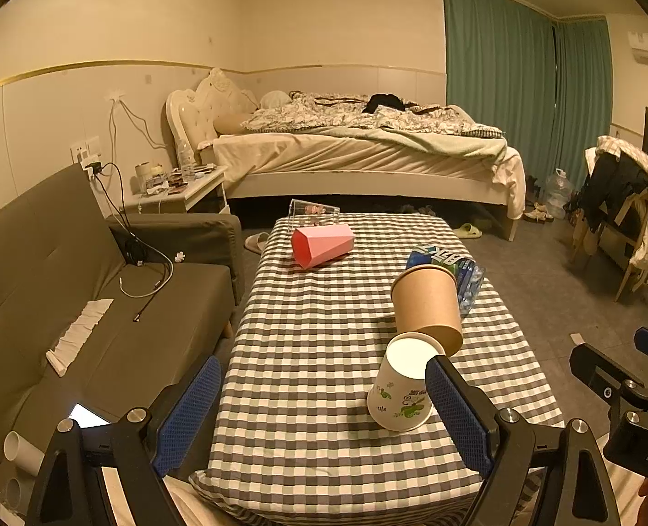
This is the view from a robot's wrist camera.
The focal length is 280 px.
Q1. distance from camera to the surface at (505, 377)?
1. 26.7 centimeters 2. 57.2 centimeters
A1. 1

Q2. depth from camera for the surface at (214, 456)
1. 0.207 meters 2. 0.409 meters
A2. 1

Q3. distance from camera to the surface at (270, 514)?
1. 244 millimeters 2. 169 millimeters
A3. 2

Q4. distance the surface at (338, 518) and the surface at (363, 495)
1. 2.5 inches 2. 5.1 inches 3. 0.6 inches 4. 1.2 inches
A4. 4

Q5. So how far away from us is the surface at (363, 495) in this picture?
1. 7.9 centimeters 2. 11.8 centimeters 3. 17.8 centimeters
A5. 3

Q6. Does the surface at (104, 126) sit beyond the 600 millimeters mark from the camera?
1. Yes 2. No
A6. 1

